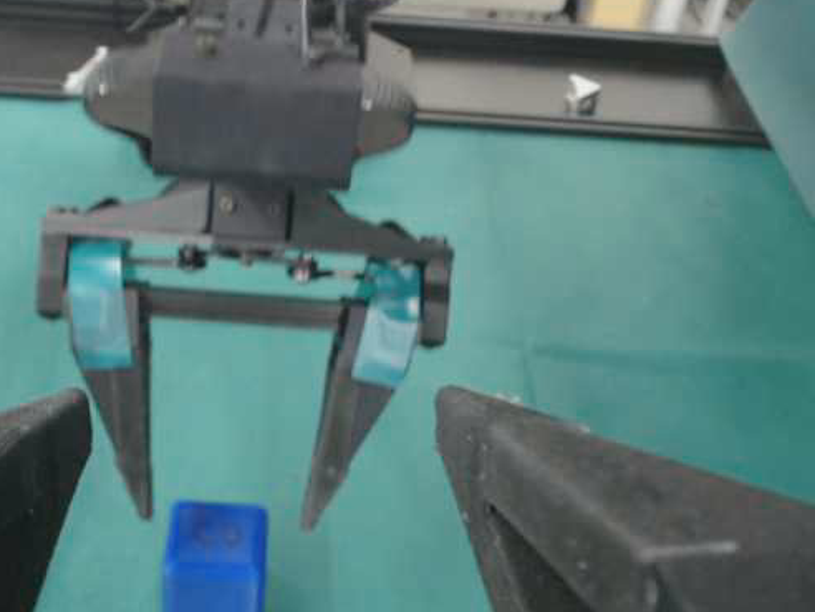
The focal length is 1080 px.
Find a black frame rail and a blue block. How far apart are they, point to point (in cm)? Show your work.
Black frame rail: at (550, 110), depth ≈ 77.6 cm
Blue block: at (214, 571), depth ≈ 40.7 cm
Gap across the image ≈ 34.2 cm
Depth gap = 77.6 - 40.7 = 36.9 cm
Straight-line distance = √(gap across the image² + depth gap²) = √(34.2² + 36.9²) = 50.3 cm
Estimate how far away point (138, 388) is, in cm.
33.3
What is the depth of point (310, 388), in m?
0.550
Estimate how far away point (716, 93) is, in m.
0.819
